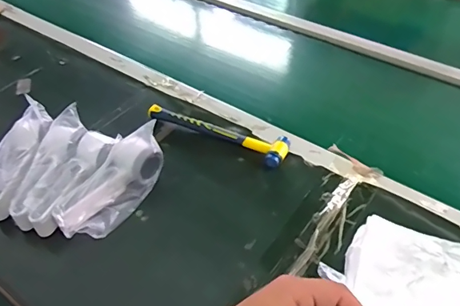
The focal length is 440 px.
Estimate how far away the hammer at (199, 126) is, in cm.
71.6
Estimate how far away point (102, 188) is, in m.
0.58
